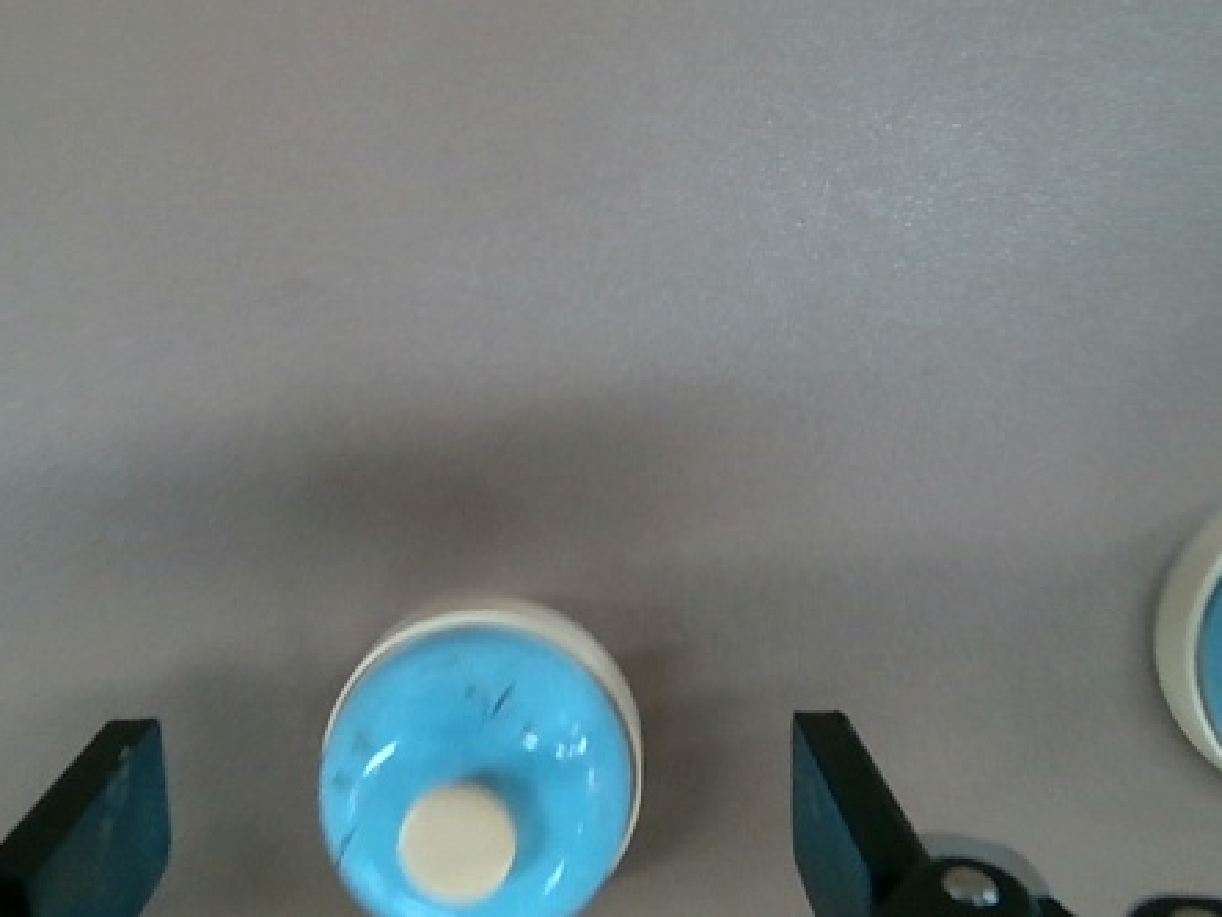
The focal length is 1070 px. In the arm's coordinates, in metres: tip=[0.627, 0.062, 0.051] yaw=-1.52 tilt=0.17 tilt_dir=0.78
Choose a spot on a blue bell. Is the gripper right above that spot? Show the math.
Blue bell: pixel (477, 780)
Spot straight below the gripper: (498, 694)
Error right in the image ≈ -0.004 m
Error up in the image ≈ -0.013 m
Image right, in the arm's axes = (cos(yaw), sin(yaw)) = (cos(-1.52), sin(-1.52)) = (0.051, -0.999)
Image up, in the arm's axes = (-sin(yaw), cos(yaw)) = (0.999, 0.051)
Move = error right × image right + error up × image up = -0.004 × (0.051, -0.999) + (-0.013) × (0.999, 0.051) = (-0.013, 0.003) m
New position = tip + move = (0.627, 0.062) + (-0.013, 0.003) = (0.614, 0.065) m
Length of the move = √((-0.013)² + 0.003²) = 0.013 m
Lined up (within 0.02 m)? 0.013 < 0.02, so yes
